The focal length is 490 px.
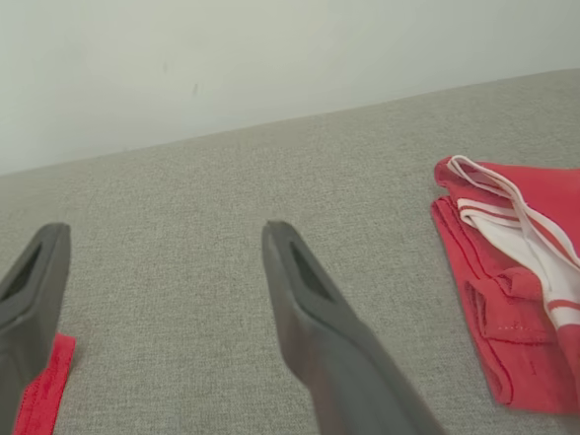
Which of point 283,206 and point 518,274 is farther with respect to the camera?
point 283,206

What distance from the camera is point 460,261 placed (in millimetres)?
274

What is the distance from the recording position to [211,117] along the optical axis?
1.993 ft

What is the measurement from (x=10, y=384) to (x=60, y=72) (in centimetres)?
57.4

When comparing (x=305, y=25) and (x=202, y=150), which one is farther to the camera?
(x=305, y=25)

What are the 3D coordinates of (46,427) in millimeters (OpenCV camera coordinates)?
(-114, 101, 217)

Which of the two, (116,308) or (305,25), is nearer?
(116,308)

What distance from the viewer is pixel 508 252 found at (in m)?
0.259

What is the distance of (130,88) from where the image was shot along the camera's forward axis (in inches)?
22.53

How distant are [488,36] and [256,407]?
526 mm

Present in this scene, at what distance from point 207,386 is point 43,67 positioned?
48.5 centimetres

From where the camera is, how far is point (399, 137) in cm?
39.9

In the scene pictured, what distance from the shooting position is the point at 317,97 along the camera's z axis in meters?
0.609

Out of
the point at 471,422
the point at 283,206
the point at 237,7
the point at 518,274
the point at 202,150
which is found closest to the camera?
the point at 471,422

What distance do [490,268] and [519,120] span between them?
189 millimetres

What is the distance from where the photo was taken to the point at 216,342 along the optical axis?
25.1 cm

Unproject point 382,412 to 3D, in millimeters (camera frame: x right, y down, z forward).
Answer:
(12, 26, 69)

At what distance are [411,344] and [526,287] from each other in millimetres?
55

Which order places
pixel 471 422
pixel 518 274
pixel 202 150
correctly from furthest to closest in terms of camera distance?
pixel 202 150, pixel 518 274, pixel 471 422

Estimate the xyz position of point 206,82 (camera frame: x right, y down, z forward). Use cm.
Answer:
(-10.1, -16.7, 58.1)

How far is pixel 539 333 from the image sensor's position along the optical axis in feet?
0.757

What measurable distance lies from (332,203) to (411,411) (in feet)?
0.872

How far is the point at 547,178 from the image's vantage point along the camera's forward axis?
11.56 inches
